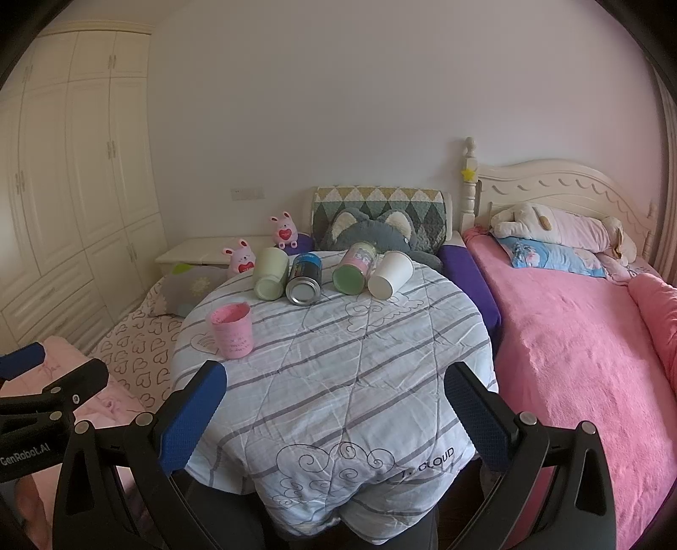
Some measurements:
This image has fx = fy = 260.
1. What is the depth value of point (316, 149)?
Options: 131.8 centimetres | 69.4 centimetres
131.8 centimetres
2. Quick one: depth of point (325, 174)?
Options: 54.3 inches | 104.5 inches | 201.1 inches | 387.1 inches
54.3 inches
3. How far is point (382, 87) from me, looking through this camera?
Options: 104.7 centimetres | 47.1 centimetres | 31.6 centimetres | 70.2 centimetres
104.7 centimetres
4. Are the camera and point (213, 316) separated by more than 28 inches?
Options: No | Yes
No
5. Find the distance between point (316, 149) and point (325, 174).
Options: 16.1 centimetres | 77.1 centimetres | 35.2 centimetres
16.1 centimetres
